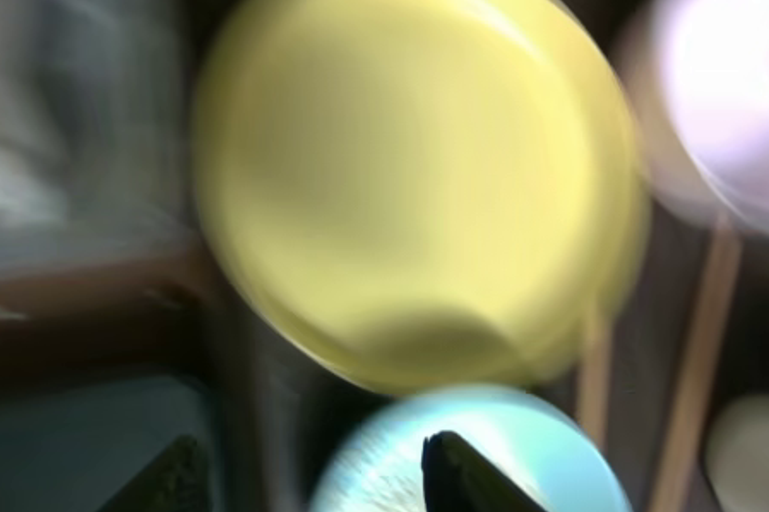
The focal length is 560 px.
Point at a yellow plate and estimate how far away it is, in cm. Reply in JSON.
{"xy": [422, 201], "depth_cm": 24.2}
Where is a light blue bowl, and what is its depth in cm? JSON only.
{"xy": [524, 435], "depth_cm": 21.6}
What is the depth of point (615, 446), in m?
0.254
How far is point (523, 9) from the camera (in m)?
0.241
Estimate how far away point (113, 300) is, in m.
0.224
